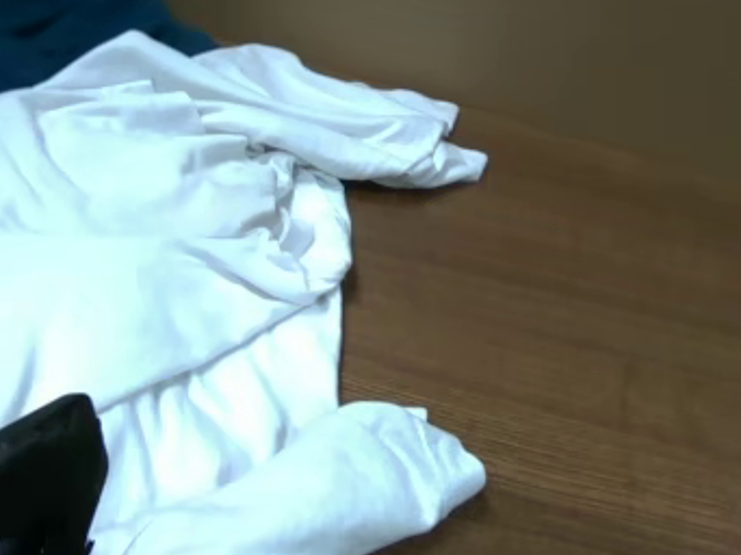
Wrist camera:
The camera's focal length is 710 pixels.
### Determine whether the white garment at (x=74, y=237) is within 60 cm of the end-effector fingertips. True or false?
True

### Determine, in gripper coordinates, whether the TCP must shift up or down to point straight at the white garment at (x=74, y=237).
Down

